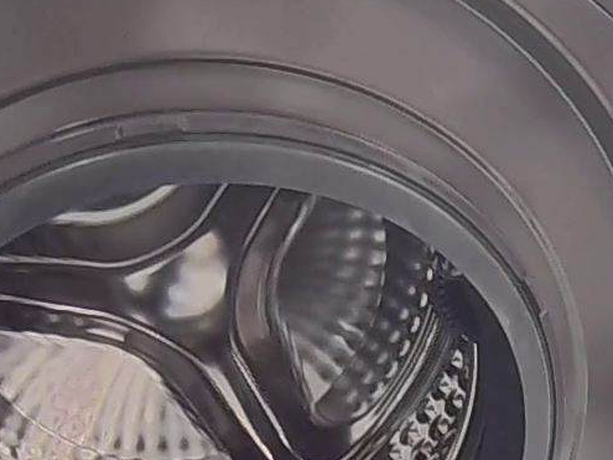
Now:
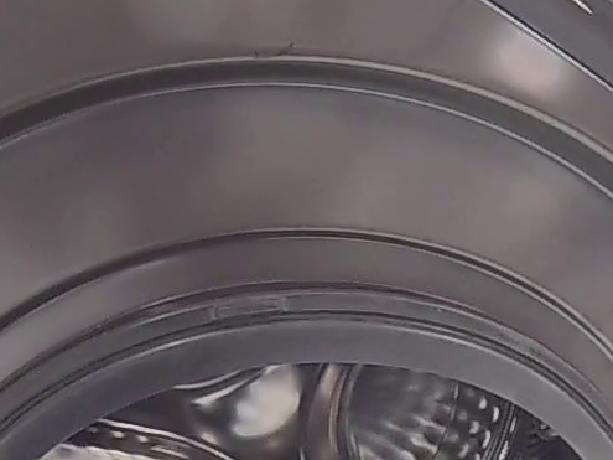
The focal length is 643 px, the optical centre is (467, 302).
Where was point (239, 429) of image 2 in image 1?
[170, 311]
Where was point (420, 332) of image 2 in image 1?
[317, 156]
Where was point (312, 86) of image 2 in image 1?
out of view
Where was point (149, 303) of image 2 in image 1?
[60, 125]
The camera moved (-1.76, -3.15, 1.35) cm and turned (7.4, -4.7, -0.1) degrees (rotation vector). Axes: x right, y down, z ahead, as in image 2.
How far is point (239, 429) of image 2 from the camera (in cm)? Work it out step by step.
In image 1: (170, 311)
Lens distortion: too large to triangulate
Depth ≈ 48.3 cm
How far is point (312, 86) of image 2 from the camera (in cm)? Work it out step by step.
In image 1: out of view, so can't triangulate
Depth ≈ 17.7 cm
